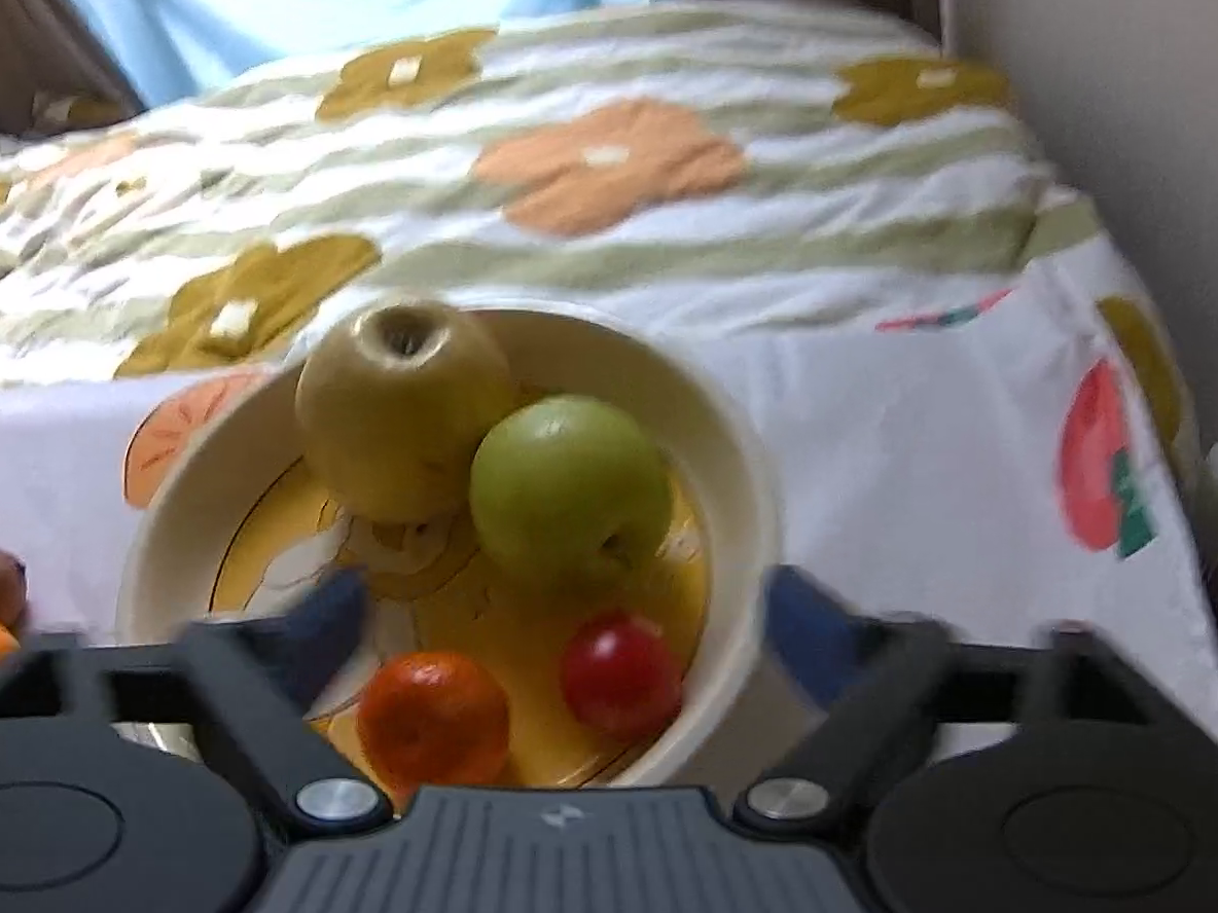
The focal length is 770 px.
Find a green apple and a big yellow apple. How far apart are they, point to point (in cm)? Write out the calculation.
Green apple: pixel (571, 483), depth ~ 19.4 cm
Big yellow apple: pixel (401, 411), depth ~ 21.6 cm
Offset across the image ~ 5.1 cm
Depth offset = 21.6 - 19.4 = 2.2 cm
Total distance = sqrt(offset across the image**2 + depth offset**2) = sqrt(5.1**2 + 2.2**2) = 5.6 cm
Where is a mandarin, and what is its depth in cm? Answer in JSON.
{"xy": [434, 716], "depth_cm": 16.6}
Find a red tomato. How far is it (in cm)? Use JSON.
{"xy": [619, 674], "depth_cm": 17.8}
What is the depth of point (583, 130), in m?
0.837
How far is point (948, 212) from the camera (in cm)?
60.0
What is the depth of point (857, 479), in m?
0.237
